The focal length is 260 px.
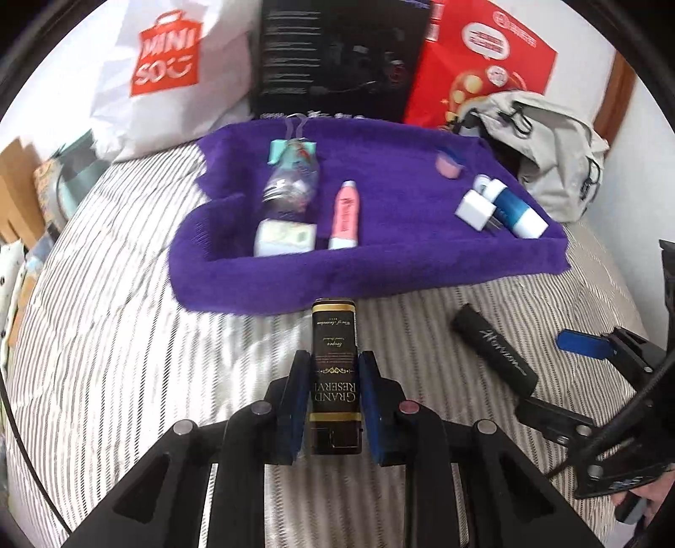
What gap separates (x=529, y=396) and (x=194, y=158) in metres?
0.385

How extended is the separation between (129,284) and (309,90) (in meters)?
0.305

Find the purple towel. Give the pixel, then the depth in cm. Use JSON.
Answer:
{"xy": [380, 270], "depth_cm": 14.0}

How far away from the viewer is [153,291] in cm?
14.6

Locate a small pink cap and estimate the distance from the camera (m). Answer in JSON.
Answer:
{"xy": [449, 162], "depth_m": 0.244}

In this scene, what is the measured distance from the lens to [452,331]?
0.507 ft

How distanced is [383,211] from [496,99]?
0.250 meters

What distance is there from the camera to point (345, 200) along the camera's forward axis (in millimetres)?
189

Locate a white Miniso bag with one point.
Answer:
(169, 76)

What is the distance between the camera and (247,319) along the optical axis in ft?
0.472

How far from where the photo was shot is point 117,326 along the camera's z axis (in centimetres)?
12.7

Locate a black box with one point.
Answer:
(338, 55)

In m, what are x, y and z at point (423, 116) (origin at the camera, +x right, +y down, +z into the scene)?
(0.125, -0.247, 0.286)

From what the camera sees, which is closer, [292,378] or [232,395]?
[292,378]

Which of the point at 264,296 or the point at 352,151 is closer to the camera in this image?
the point at 264,296

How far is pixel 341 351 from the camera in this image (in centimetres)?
11.9

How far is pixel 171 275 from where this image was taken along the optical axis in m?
0.127

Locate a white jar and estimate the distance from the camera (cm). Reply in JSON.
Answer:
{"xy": [285, 238], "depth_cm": 13.9}

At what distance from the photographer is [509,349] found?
13.9 centimetres

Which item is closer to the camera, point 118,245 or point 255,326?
point 255,326

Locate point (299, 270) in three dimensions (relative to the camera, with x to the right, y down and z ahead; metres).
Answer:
(-0.017, -0.011, 0.127)

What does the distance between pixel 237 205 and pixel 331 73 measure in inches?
9.72

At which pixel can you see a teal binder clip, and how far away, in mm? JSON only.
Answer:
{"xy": [293, 146], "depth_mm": 183}
